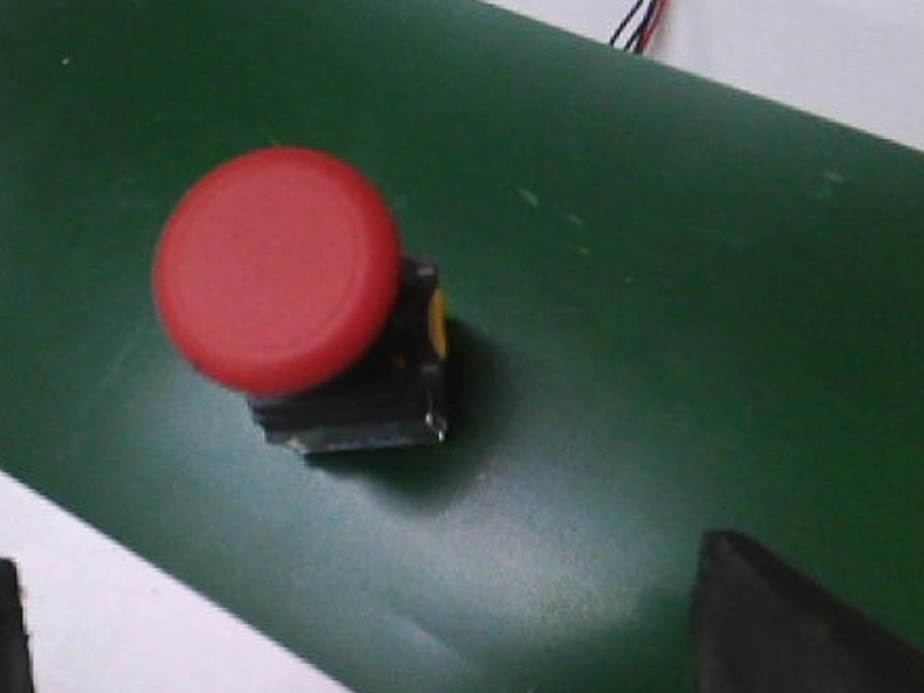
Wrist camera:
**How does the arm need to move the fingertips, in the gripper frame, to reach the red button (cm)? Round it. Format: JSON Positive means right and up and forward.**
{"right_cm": -1, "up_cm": 3, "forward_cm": 5}

